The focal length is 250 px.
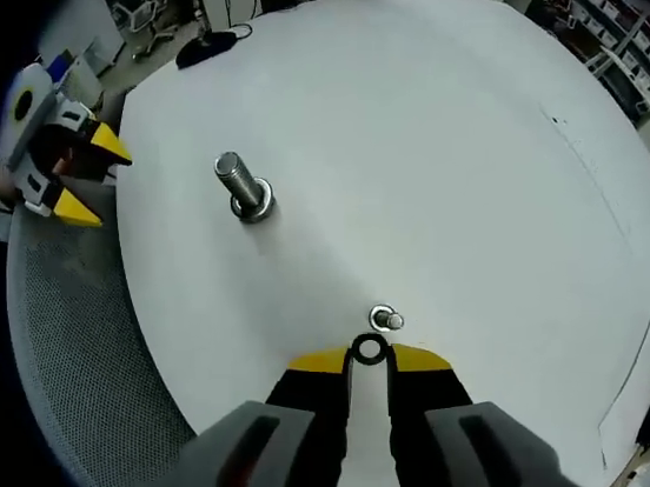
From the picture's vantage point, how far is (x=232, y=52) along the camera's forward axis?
0.289 meters

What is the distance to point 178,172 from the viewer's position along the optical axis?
229mm

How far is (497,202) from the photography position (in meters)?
0.194

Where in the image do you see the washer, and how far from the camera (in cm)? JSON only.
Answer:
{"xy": [370, 349], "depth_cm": 17.0}

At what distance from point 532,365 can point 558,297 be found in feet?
0.251

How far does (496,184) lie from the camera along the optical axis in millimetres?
199

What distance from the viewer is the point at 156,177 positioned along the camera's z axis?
23.2 centimetres

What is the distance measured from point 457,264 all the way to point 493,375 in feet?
0.357

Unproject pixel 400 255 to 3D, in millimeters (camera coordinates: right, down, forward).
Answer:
(60, 10, 189)

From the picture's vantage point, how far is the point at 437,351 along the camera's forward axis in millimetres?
167

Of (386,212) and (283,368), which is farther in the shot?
(386,212)

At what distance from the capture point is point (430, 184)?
0.203 meters

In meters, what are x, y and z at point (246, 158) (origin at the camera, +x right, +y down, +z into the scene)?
(-0.078, -0.082, 0.225)

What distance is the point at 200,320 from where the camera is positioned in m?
0.188

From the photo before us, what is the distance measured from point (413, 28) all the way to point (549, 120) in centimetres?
27.2

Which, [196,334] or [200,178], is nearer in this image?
[196,334]

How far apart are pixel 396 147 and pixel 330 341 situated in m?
0.181

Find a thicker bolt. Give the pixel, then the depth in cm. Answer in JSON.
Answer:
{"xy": [246, 186], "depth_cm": 16.5}

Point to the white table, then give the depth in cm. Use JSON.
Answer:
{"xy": [437, 133], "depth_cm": 21.8}

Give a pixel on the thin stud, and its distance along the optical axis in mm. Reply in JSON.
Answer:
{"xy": [383, 319], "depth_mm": 176}

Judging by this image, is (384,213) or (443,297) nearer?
(443,297)
